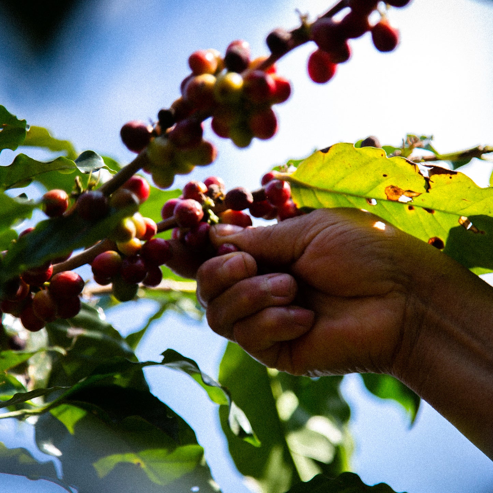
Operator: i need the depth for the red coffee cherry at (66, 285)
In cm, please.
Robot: 32.3 cm or so.
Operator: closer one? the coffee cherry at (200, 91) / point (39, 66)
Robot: That would be the coffee cherry at (200, 91).
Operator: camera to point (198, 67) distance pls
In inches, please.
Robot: Around 11.4 in.
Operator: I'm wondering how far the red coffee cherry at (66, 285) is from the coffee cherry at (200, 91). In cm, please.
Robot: About 10.9 cm apart.
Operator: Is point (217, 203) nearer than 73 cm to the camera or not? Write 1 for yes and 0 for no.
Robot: 1
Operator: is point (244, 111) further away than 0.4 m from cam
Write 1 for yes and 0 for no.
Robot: 0
